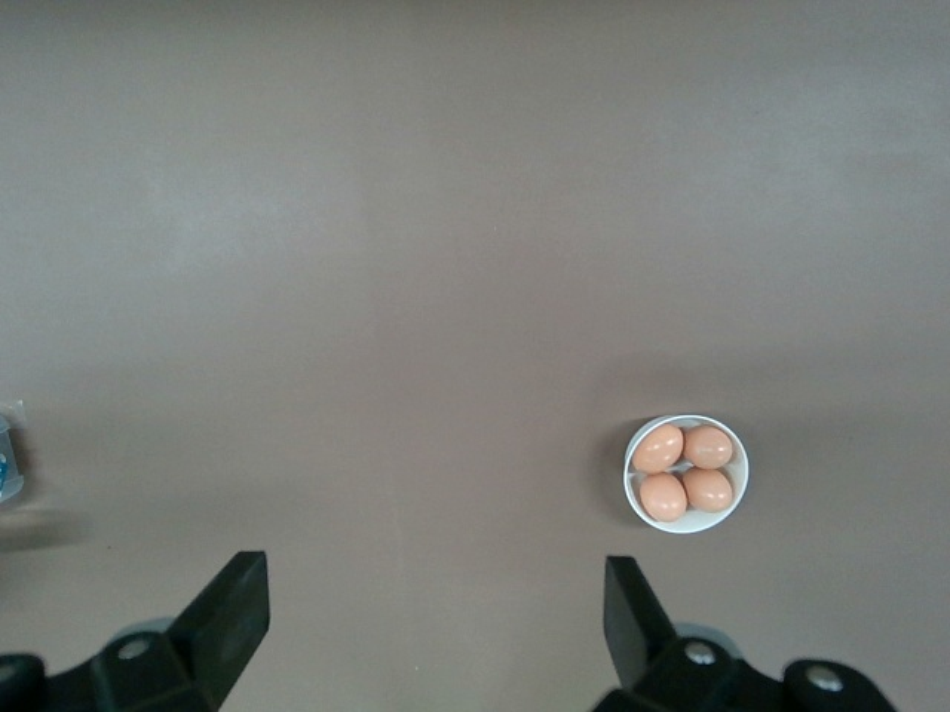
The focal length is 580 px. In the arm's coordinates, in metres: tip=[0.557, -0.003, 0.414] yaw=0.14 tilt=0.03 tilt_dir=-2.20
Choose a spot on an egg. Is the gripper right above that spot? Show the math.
Egg: pixel (658, 451)
Spot straight below the gripper: (473, 360)
Gap right in the image ≈ 0.175 m
Gap up in the image ≈ -0.082 m
Image right, in the arm's axes = (cos(yaw), sin(yaw)) = (cos(0.14), sin(0.14)) = (0.990, 0.140)
Image up, in the arm's axes = (-sin(yaw), cos(yaw)) = (-0.140, 0.990)
Move = gap right * image right + gap up * image up = 0.175 * (0.990, 0.140) + (-0.082) * (-0.140, 0.990) = (0.185, -0.057) m
Goal = tip + move = (0.557, -0.003) + (0.185, -0.057) = (0.742, -0.060) m
Length of the move = sqrt(0.185^2 + (-0.057)^2) = 0.194 m
Lined up (within 0.02 m)? 0.194 >= 0.02, so no
